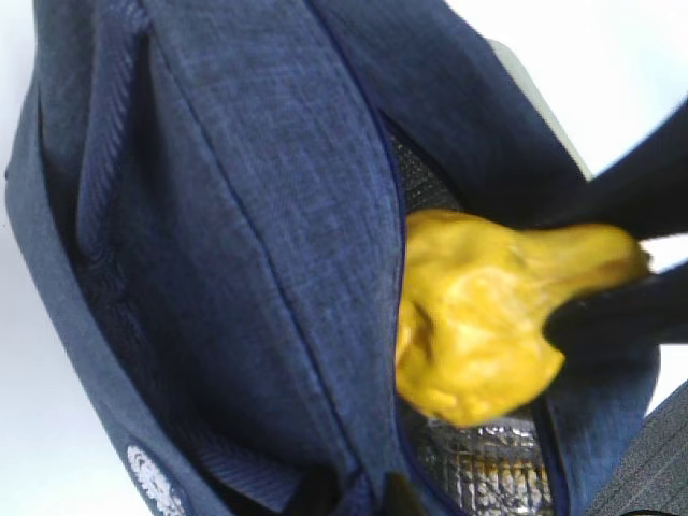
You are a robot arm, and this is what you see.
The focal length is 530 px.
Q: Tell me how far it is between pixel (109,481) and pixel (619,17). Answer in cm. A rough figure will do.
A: Around 50 cm.
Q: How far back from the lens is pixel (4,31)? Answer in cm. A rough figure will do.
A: It's roughly 30 cm from the lens.
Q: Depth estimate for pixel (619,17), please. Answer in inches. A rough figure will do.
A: About 18 in.
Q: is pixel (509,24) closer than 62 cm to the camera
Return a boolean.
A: True
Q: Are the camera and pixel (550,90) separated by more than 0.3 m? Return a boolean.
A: True
